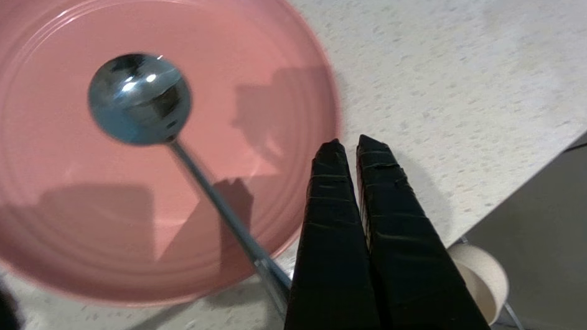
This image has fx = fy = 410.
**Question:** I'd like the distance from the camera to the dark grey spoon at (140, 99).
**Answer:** The camera is 21.7 centimetres from the dark grey spoon at (140, 99).

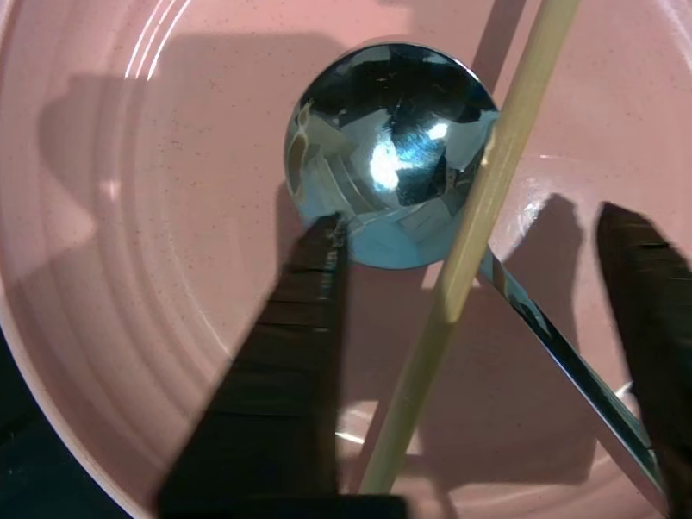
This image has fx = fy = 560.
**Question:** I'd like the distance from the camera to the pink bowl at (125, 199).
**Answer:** The camera is 14.4 centimetres from the pink bowl at (125, 199).

